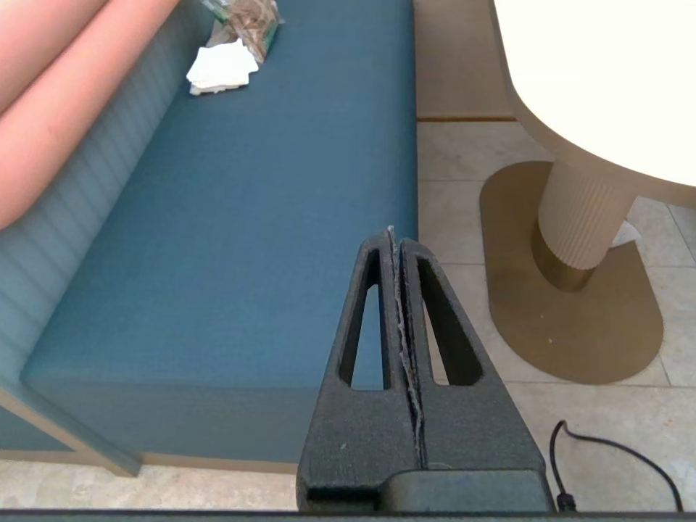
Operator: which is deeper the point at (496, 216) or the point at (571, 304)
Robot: Between the point at (496, 216) and the point at (571, 304), the one lying at greater depth is the point at (496, 216).
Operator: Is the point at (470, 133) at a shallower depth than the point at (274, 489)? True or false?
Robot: False.
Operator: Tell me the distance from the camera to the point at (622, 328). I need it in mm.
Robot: The point at (622, 328) appears at a camera distance of 1151 mm.
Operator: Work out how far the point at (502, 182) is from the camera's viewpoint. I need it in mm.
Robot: The camera is separated from the point at (502, 182) by 1495 mm.
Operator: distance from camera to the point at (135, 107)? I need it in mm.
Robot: The z-distance from the camera to the point at (135, 107) is 901 mm.
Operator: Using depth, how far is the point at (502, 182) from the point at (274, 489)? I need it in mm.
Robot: The direct distance between the point at (502, 182) and the point at (274, 489) works out to 1095 mm.
